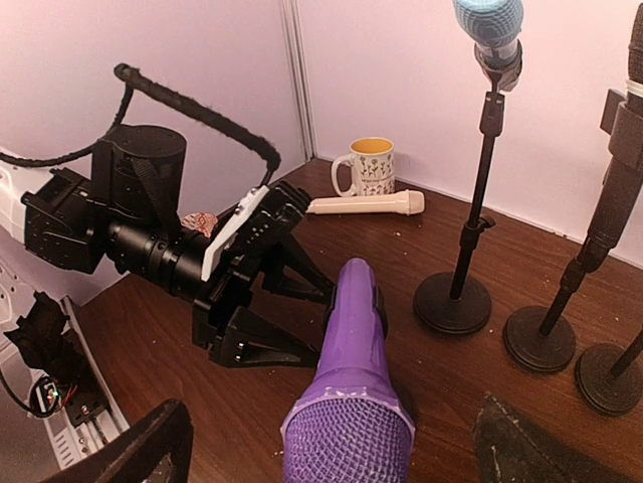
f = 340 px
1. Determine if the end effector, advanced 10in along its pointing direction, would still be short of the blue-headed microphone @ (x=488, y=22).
no
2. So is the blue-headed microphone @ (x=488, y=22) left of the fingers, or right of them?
Easy: right.
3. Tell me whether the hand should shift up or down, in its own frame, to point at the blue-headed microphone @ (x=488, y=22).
It's up.
